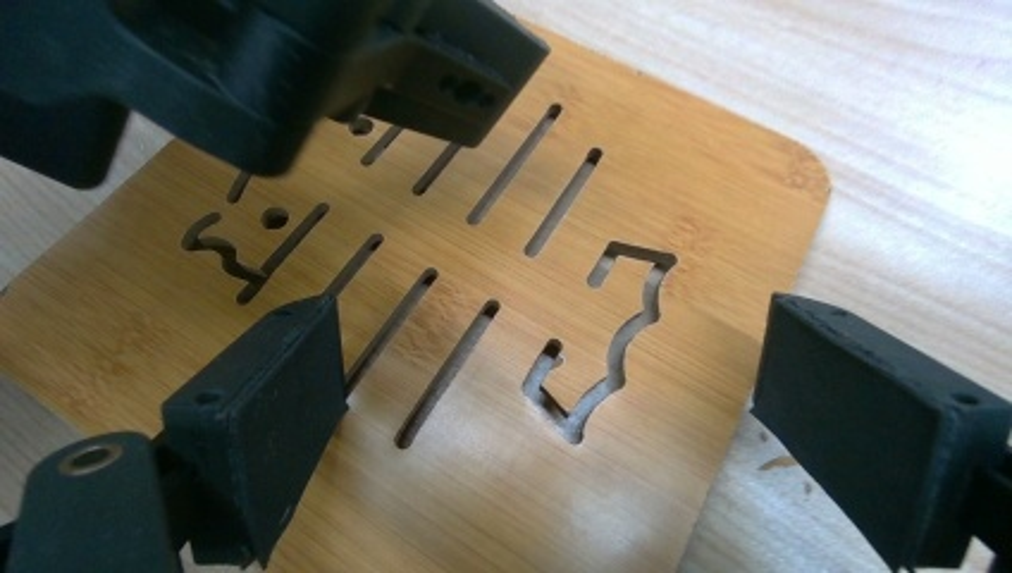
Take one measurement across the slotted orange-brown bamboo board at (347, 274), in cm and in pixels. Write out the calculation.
True span ≈ 15.1 cm
Opposite edges: (132, 181), (728, 439)
Span in pixels = √((728 − 132)² + (439 − 181)²) = 649 px
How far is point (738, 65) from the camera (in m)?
0.142
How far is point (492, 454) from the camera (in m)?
0.104
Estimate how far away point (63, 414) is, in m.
0.108
